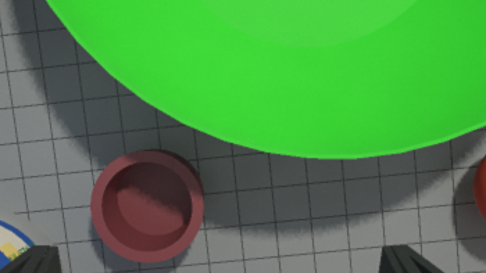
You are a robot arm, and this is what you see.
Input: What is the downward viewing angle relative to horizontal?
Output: Around 87 degrees.
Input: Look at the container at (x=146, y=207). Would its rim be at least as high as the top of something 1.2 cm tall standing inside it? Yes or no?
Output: Yes.
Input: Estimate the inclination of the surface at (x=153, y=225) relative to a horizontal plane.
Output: Around 0 degrees.
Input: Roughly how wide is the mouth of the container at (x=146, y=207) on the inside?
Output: Around 3.6 cm.
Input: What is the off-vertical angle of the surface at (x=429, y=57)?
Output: Around 40 degrees.
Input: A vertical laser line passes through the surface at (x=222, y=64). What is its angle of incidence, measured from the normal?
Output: Around 48 degrees.
